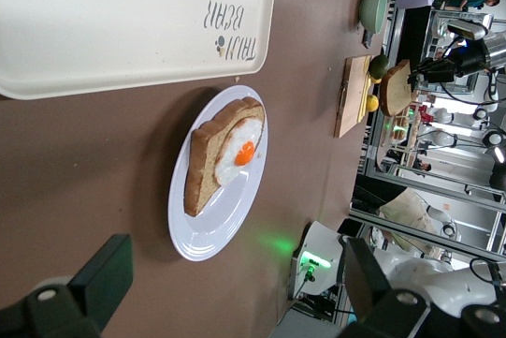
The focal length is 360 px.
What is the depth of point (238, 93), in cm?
43.5
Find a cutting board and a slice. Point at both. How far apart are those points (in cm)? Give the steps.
Cutting board: at (354, 90), depth ~ 112.7 cm
Slice: at (210, 139), depth ~ 36.4 cm
Gap in the image plane ~ 35.6 cm
Depth gap = 112.7 - 36.4 = 76.3 cm
Total distance = sqrt(gap in the image plane**2 + depth gap**2) = sqrt(35.6**2 + 76.3**2) = 84.2 cm
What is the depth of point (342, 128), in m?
1.091
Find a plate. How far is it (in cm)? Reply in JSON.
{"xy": [198, 237], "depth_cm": 43.1}
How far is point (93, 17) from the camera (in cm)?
27.0
